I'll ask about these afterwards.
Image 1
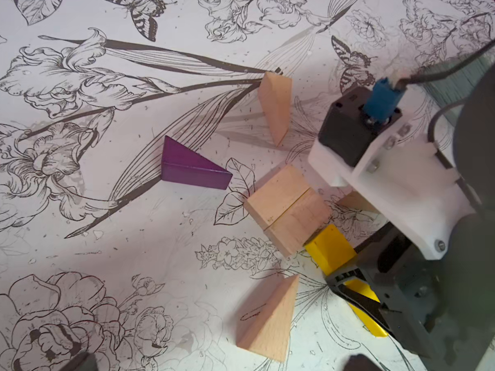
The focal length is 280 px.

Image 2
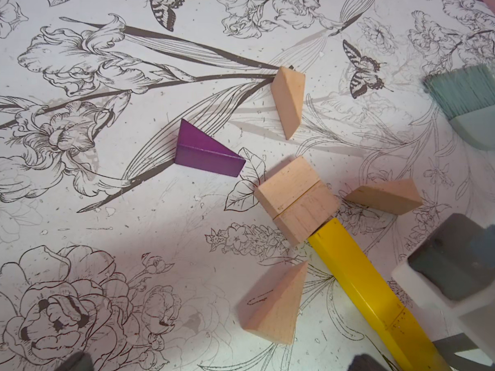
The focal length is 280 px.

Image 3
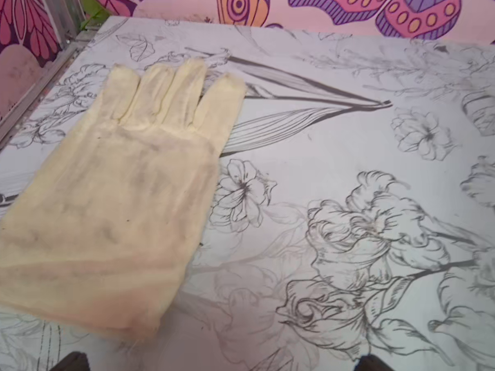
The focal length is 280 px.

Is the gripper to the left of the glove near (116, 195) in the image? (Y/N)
N
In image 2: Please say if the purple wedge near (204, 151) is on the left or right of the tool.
The purple wedge near (204, 151) lies to the gripper's left.
